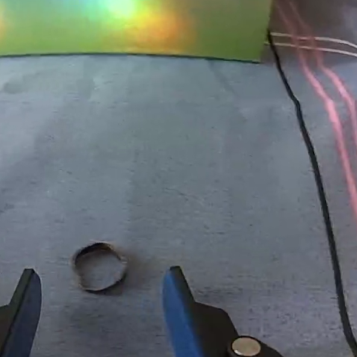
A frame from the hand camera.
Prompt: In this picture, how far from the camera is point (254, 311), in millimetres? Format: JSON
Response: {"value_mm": 130}

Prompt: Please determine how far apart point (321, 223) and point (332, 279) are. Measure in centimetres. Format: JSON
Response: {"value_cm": 3}

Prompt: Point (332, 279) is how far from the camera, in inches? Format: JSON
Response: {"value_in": 6}

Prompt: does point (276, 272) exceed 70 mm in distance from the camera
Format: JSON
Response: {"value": true}

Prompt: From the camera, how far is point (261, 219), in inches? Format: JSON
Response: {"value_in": 6}

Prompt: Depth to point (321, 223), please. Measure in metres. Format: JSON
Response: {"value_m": 0.16}

